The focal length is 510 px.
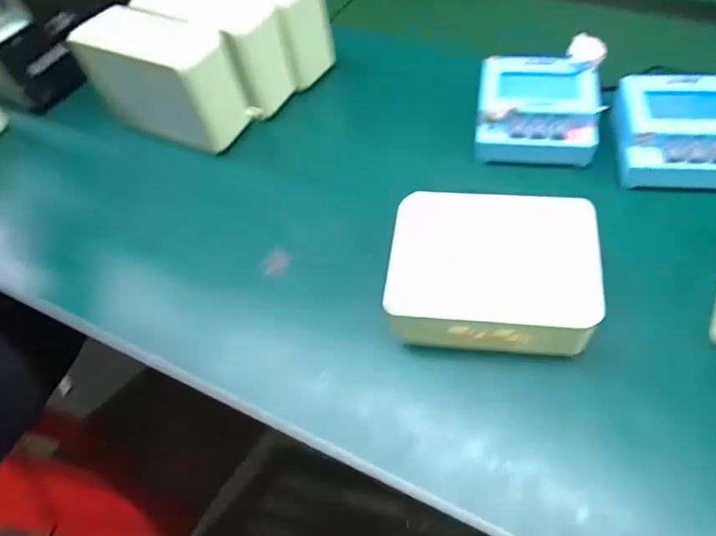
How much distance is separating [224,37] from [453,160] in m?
0.25

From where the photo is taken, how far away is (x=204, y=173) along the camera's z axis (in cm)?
55.0

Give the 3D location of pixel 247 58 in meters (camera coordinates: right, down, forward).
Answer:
(-0.103, -0.198, 0.498)

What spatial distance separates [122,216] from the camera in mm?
581

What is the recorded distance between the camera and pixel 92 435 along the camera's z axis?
1216mm

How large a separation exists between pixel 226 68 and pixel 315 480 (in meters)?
0.80

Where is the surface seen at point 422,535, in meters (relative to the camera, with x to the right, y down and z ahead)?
(0.120, 0.495, 0.945)

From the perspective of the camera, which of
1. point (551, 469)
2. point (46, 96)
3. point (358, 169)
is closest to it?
point (551, 469)

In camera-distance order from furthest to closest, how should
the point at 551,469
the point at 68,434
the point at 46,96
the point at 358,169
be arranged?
the point at 68,434, the point at 46,96, the point at 358,169, the point at 551,469

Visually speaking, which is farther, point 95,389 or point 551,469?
point 95,389

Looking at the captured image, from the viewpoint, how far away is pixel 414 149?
54.6 centimetres

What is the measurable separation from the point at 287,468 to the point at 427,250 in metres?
0.80

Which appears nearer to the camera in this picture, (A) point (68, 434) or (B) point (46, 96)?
(B) point (46, 96)

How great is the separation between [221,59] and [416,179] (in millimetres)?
217

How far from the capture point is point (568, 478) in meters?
0.32

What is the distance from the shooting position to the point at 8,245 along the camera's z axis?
0.56 metres

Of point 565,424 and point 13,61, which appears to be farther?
point 13,61

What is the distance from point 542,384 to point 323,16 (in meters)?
0.43

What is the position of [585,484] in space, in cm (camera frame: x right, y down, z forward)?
(14.6, 13.9, 31.8)

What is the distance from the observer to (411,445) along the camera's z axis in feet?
1.14

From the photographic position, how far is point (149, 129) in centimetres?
55.2

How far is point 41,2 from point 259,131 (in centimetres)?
27.1

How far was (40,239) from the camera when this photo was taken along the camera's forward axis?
576 millimetres
